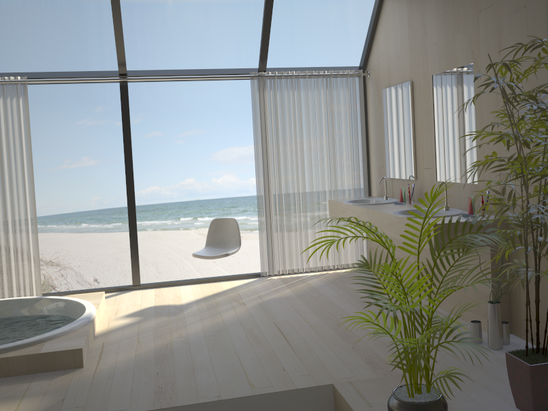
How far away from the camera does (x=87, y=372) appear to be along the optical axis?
377 cm

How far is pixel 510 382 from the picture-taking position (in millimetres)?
2872

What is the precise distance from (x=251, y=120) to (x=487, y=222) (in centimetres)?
1387

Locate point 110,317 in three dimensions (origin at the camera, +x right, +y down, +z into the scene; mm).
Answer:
(-1340, 916, 5047)

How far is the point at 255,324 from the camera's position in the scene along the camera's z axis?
4559mm

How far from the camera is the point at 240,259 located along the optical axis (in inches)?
652

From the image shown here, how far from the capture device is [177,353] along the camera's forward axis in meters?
4.02

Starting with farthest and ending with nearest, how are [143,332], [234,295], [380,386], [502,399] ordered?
1. [234,295]
2. [143,332]
3. [380,386]
4. [502,399]

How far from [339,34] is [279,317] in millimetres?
12623

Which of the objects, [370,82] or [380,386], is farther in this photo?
[370,82]

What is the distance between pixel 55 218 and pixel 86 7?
5.41 metres

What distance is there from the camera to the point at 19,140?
18.6 ft

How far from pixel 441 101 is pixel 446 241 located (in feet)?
4.52

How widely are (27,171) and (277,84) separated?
253cm

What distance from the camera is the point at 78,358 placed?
12.6 ft

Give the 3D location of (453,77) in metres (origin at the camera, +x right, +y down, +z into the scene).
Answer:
(1.36, -0.97, 4.45)

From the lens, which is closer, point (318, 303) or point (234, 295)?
point (318, 303)

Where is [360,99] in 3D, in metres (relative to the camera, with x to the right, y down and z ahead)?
(0.91, -1.11, 6.22)

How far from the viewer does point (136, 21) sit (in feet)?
51.4

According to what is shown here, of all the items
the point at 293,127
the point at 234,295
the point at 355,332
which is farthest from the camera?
the point at 293,127

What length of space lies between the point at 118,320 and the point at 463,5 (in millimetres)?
3594

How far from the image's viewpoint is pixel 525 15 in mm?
3515

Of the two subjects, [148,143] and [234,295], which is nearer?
[234,295]
